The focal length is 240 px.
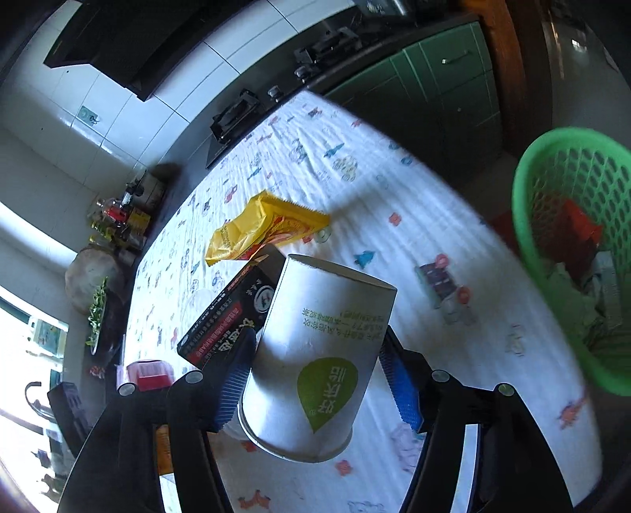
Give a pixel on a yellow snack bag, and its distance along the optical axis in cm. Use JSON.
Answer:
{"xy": [268, 225], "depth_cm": 18.7}

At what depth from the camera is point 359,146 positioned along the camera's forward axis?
0.859 feet

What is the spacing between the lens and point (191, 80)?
2.366ft

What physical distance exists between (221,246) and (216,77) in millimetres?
1046

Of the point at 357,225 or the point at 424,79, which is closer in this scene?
the point at 357,225

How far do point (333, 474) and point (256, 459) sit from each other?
0.268ft

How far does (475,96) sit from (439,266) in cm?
92.2

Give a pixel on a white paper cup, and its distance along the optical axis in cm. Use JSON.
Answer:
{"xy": [320, 347], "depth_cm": 8.5}

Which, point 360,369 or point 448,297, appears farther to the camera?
point 448,297

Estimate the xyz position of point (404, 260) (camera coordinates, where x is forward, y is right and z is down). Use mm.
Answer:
(177, 68, -6)

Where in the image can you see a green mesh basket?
[552,205]

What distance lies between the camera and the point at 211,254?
0.212 metres

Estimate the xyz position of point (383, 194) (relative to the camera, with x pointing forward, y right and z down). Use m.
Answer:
(0.213, 0.064, -0.069)

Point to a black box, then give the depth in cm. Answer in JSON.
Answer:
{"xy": [233, 312], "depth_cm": 19.7}

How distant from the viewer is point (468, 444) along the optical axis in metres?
0.096

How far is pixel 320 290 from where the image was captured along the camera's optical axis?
87 mm

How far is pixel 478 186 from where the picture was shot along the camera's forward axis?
2.924 ft

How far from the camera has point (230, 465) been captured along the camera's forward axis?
18.2 centimetres

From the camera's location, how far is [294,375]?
8.7 centimetres

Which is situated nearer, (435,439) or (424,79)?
(435,439)

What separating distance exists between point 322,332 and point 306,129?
377 mm
